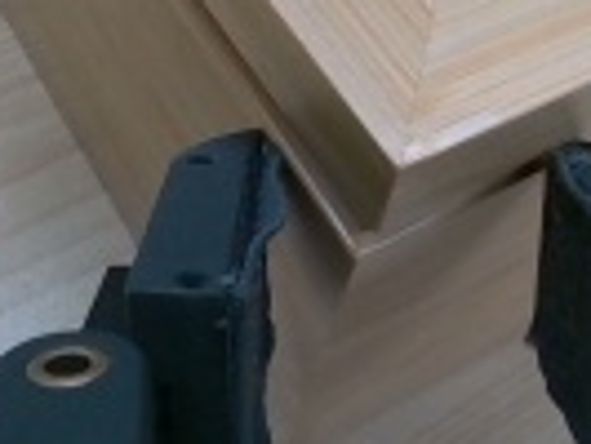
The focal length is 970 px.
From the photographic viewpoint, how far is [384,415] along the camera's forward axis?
0.163 m

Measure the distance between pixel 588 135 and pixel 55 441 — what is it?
63 mm

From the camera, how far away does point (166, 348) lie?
0.074 meters

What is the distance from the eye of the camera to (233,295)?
0.073 meters

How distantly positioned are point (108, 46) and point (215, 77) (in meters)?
0.045

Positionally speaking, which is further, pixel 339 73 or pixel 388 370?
pixel 388 370

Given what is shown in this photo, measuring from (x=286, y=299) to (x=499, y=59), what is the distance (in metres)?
0.037

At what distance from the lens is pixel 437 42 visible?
0.287 ft

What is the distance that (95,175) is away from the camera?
0.180 m

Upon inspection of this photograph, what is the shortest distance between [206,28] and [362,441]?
8.6cm

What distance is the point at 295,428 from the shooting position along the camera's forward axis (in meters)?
0.133

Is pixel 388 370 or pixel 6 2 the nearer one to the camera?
pixel 388 370

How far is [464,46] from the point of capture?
88mm

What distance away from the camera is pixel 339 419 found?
14.9cm

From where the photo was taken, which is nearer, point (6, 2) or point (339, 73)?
point (339, 73)

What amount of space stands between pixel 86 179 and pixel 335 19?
103 millimetres

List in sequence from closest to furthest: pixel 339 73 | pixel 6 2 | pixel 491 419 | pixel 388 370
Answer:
pixel 339 73 < pixel 388 370 < pixel 491 419 < pixel 6 2

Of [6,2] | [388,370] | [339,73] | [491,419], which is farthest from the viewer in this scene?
[6,2]

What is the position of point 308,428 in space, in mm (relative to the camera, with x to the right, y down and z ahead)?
(2, 29, 138)

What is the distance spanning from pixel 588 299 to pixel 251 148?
3.4cm

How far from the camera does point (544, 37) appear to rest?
9.0cm

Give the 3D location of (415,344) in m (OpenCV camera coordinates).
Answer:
(0.017, 0.017, 0.133)

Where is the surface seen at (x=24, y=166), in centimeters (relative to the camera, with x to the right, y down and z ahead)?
(-5.0, -1.0, 18.0)
